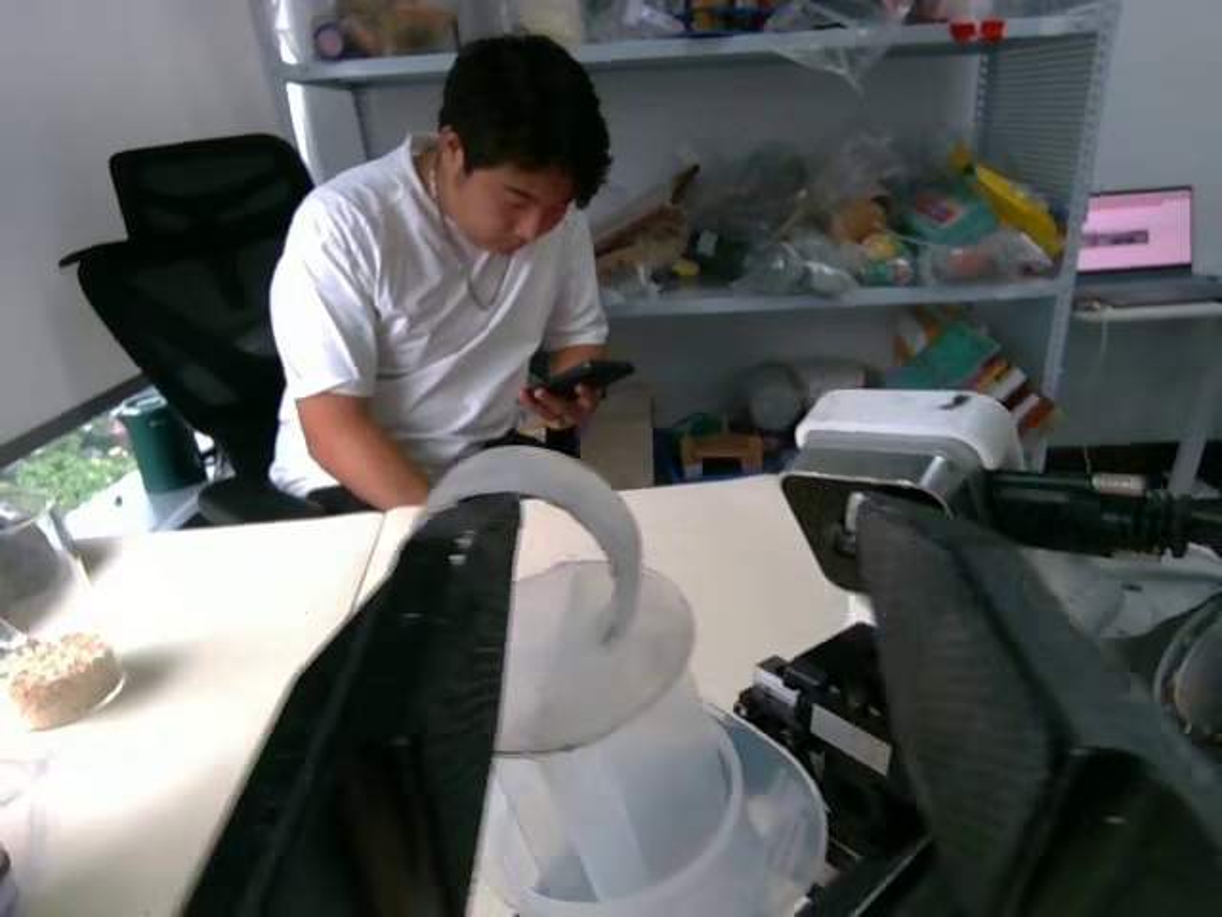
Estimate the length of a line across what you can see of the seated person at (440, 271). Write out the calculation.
Real span ≈ 47.3 cm
Endpoints: (278, 268), (597, 275)
Span in pixels = sqrt((597 - 278)^2 + (275 - 268)^2) = 319 px
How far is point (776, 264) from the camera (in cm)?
145.3
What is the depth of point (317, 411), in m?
0.95
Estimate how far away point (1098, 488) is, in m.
0.13
